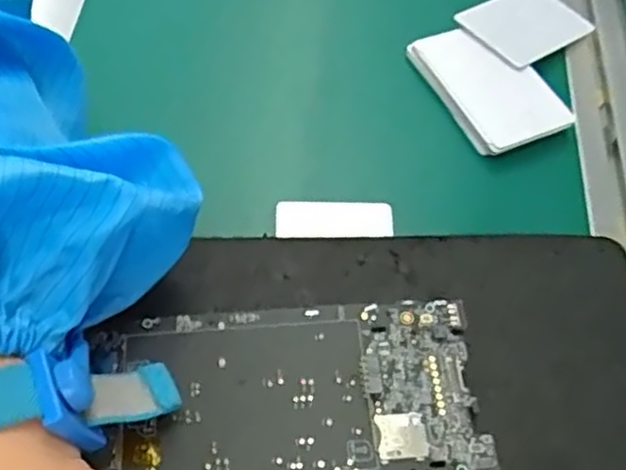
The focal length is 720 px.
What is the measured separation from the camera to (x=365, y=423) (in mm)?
261

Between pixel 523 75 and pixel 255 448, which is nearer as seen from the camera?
pixel 255 448

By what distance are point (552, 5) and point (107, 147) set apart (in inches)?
12.99

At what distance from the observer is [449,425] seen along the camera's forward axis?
262 mm

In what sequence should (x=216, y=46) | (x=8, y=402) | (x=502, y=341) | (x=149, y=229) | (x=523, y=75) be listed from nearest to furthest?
(x=8, y=402)
(x=149, y=229)
(x=502, y=341)
(x=523, y=75)
(x=216, y=46)

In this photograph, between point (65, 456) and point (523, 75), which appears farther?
point (523, 75)

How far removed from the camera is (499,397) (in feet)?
0.887

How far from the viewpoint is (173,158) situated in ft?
0.896

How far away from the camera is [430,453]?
256 mm

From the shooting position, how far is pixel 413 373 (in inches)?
10.74

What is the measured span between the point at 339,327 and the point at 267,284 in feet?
0.125

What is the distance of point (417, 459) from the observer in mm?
255

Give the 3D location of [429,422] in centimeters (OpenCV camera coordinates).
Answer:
(4.2, 6.8, 26.2)

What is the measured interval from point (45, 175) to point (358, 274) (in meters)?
0.136

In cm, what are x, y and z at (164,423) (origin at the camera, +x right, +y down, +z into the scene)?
(-5.5, 6.9, 26.1)

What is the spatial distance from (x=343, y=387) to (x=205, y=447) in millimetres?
55

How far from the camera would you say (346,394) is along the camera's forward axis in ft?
0.876

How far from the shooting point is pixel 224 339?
10.97 inches

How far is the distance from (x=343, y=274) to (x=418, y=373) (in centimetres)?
5.5

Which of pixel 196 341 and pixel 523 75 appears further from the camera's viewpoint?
pixel 523 75

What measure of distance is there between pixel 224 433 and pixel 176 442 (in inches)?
0.69

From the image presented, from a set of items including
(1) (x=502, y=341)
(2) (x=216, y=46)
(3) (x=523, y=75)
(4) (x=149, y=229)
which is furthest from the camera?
(2) (x=216, y=46)

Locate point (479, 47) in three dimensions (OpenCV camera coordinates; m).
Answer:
(0.097, -0.109, 0.435)
